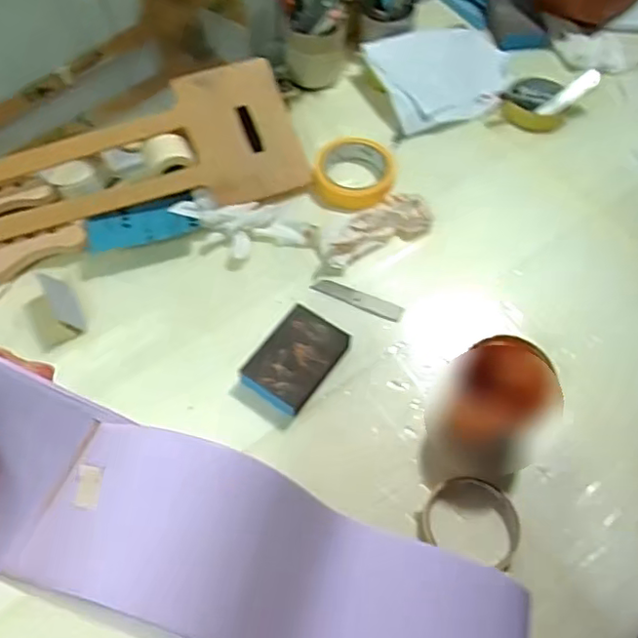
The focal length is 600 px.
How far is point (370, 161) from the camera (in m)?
0.725
